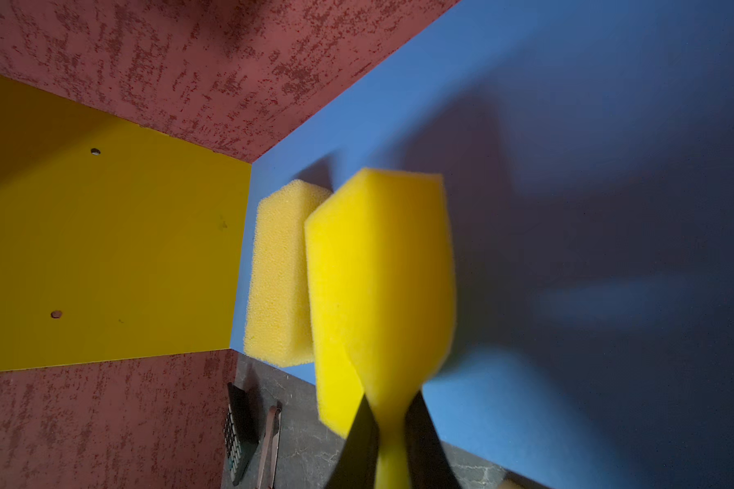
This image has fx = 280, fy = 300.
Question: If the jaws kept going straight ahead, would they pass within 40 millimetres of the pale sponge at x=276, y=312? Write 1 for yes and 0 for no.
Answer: 0

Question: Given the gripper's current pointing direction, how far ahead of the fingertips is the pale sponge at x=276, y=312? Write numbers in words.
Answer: Seventy-seven millimetres.

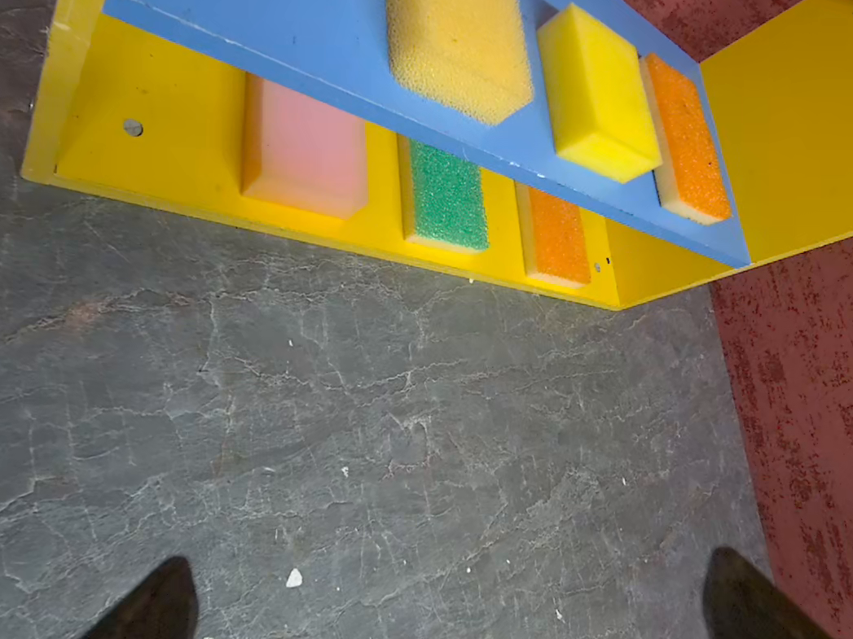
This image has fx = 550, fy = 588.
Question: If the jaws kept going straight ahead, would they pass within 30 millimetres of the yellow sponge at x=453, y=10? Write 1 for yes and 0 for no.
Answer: 0

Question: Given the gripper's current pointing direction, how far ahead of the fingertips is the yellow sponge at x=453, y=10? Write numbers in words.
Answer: Two hundred fourteen millimetres.

